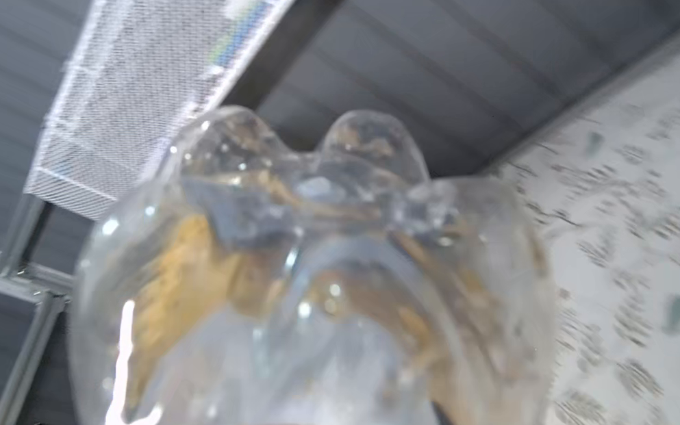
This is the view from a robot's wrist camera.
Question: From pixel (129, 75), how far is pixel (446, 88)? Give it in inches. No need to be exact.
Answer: 13 inches

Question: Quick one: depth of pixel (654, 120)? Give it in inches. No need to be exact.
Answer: 18 inches

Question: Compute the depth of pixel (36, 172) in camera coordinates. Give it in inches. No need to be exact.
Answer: 16 inches

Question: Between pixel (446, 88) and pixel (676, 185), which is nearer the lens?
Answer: pixel (676, 185)

